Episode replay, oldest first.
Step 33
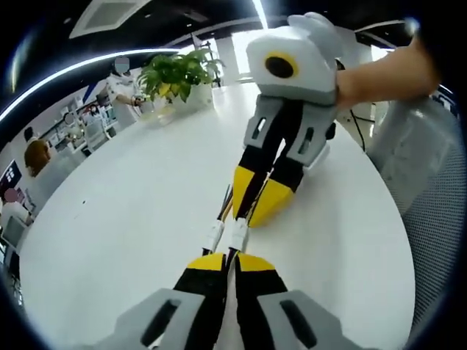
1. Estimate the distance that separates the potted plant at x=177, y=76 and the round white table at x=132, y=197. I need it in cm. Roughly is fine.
52
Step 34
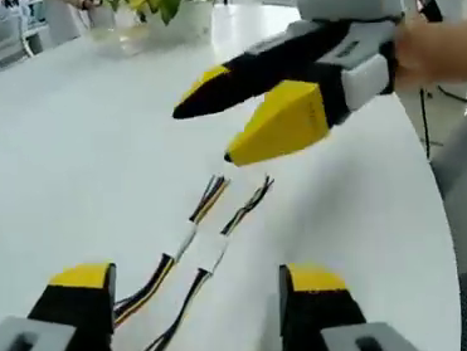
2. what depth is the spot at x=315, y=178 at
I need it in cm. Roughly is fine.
25
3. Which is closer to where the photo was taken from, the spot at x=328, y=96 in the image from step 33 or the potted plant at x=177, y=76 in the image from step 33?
spot at x=328, y=96 in the image from step 33
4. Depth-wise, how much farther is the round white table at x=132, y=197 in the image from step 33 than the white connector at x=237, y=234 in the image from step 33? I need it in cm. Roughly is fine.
9
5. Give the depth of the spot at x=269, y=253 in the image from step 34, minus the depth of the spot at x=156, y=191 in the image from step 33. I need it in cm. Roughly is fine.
-4
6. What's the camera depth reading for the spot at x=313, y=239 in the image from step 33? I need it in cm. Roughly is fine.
13
